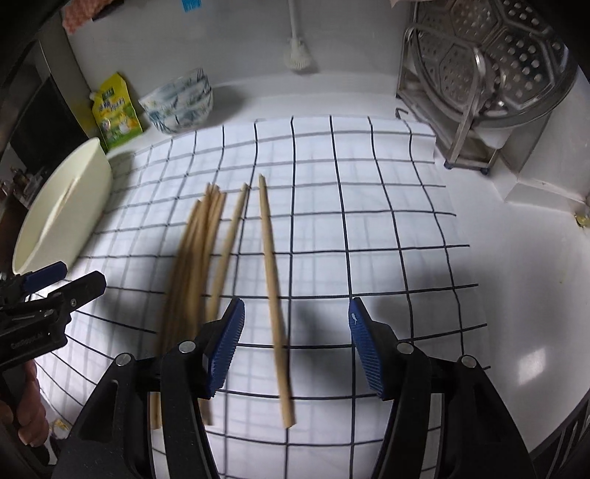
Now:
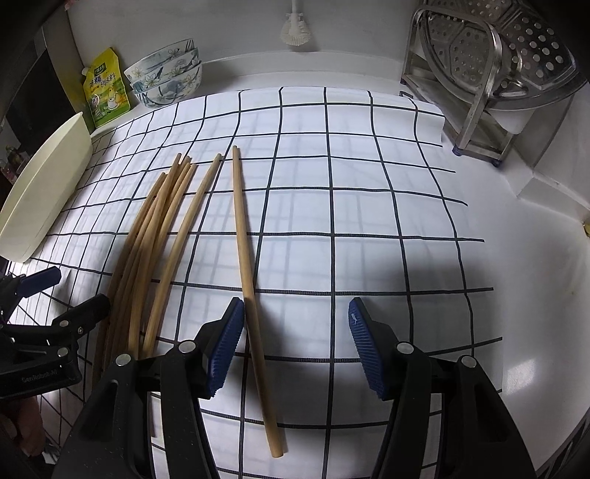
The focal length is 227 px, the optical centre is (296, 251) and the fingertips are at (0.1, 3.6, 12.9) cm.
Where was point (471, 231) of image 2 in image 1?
[459, 239]
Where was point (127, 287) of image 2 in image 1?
[178, 302]
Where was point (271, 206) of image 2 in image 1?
[296, 229]
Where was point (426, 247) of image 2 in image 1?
[421, 255]
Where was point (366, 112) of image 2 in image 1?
[367, 138]
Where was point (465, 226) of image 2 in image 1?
[453, 234]
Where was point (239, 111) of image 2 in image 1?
[255, 140]
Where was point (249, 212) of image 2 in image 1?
[275, 235]
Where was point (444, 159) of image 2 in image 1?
[436, 175]
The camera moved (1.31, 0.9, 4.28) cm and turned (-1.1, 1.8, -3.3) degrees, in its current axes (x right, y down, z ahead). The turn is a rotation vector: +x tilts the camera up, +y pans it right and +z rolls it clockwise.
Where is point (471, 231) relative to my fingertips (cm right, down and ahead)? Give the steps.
Match in image 1: (459, 239)
Lens distortion: too large to triangulate
Estimated depth ≈ 14.1 cm
Right of the camera ≈ 14.0 cm
Down from the camera ≈ -1.6 cm
From the fingertips = (right, down, depth) - fingertips = (14.0, -1.6, 14.1) - (0.1, 3.6, 12.9) = (13.9, -5.2, 1.2) cm
Would closing now pinch that exact spot? no
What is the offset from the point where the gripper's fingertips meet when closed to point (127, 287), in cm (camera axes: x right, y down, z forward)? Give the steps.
Match in image 1: (178, 302)
Lens distortion: too large to triangulate
Estimated depth ≈ 12.8 cm
Right of the camera ≈ -12.1 cm
Down from the camera ≈ 2.6 cm
From the fingertips = (right, down, depth) - fingertips = (-12.1, 2.6, 12.8) - (0.1, 3.6, 12.9) = (-12.2, -1.0, -0.1) cm
Would closing now pinch that exact spot? no
